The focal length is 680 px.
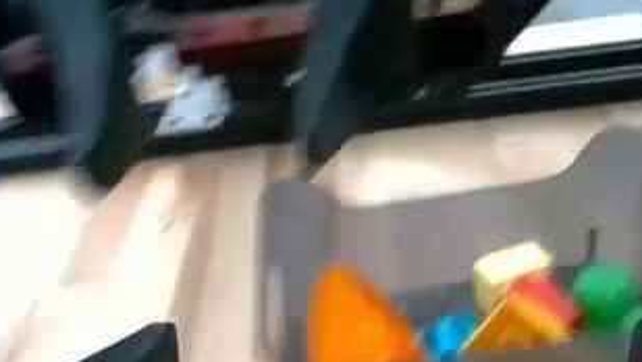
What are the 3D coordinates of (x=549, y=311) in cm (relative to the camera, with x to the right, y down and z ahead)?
(9.7, 5.5, 27.7)

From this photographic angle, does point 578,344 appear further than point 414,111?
No

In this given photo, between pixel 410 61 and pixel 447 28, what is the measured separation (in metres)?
0.020

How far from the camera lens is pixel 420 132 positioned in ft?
1.701

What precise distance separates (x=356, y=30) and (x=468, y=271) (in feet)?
0.653

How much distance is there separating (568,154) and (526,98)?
0.070 m

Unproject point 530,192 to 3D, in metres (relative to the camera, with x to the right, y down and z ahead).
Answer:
(0.109, 0.006, 0.344)

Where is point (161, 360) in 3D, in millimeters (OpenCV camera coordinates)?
(-23, 26, 98)

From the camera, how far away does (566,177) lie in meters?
0.344

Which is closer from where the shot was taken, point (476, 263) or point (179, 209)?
point (476, 263)

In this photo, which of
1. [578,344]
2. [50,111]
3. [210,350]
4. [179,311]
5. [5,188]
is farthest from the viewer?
[5,188]

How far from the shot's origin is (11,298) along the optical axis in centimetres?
41.6

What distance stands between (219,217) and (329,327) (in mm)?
197

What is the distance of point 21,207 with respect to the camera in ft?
1.676

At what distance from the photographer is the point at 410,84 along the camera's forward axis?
0.231m

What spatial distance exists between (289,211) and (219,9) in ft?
0.374

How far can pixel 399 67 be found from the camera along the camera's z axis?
22.2 centimetres

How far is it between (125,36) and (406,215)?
6.67 inches

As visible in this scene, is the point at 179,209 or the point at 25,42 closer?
the point at 25,42

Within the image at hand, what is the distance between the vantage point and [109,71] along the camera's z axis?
8.10 inches

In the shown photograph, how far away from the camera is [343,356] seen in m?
0.264

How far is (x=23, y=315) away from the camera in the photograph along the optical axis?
400 mm

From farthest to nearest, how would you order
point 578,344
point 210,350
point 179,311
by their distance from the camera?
point 179,311
point 210,350
point 578,344
